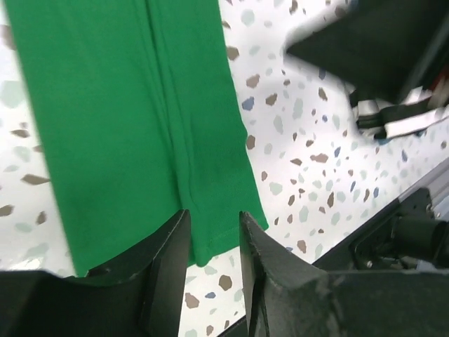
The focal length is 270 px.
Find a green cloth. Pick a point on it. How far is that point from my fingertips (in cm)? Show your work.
Where the fingertips would meet: at (213, 216), depth ~ 14.8 cm
Green cloth: at (128, 78), depth ~ 23.7 cm
Forward = object depth - fingertip depth = 23.7 - 14.8 = 8.9 cm
Right of the fingertips ~ -7.9 cm
Down from the fingertips ~ -10.4 cm
Total distance = sqrt(forward**2 + right**2 + down**2) = sqrt(8.9**2 + (-7.9)**2 + (-10.4)**2) = 15.8 cm
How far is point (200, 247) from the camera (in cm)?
26.1
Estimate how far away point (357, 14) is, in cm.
13.7
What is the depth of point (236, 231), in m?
0.286
